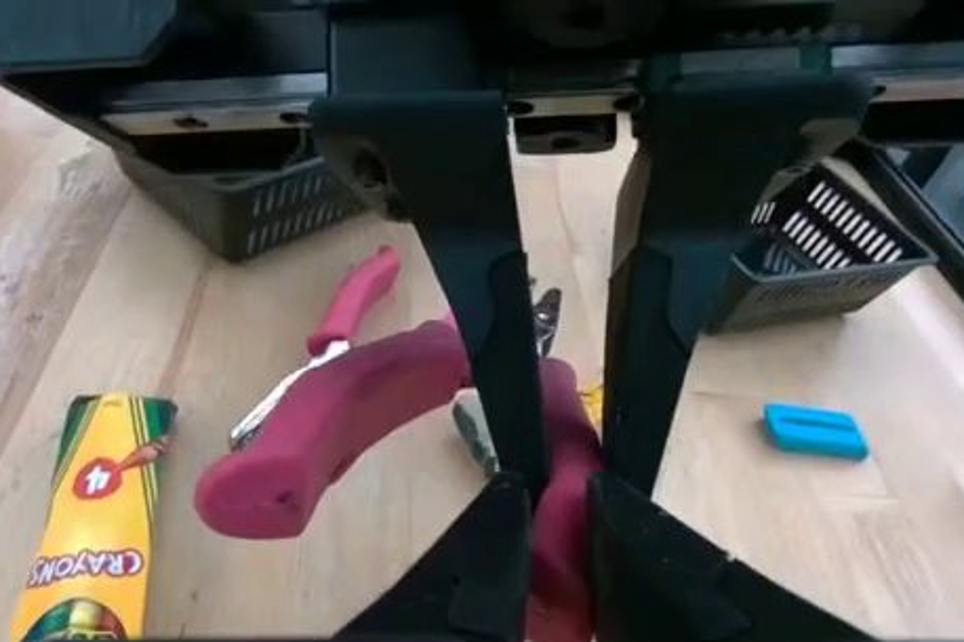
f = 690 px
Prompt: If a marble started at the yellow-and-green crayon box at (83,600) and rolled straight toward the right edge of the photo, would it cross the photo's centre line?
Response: yes

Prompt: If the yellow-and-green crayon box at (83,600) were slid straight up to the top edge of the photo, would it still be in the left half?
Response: yes

